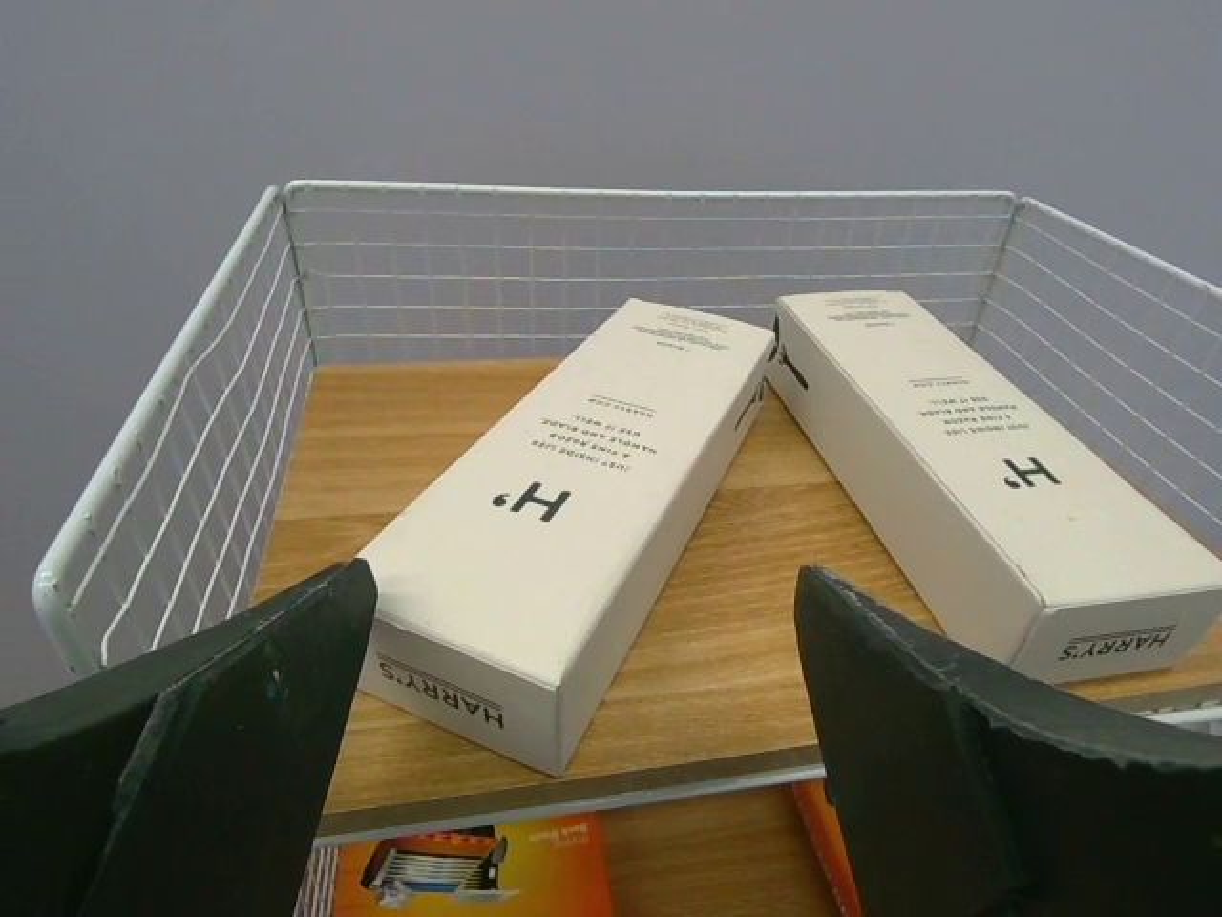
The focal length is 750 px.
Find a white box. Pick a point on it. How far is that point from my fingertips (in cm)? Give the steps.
Where the fingertips would meet: at (582, 587), depth ≈ 14.8 cm
White box: at (1041, 562), depth ≈ 17.4 cm
Ahead = object depth - fingertip depth = 17.4 - 14.8 = 2.6 cm
Right of the fingertips ≈ 10.7 cm
Down from the fingertips ≈ -0.1 cm
Total distance = sqrt(ahead^2 + right^2 + down^2) = sqrt(2.6^2 + 10.7^2 + (-0.1)^2) = 11.0 cm
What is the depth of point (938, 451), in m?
0.208
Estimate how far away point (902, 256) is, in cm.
31.4
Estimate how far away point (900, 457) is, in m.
0.214
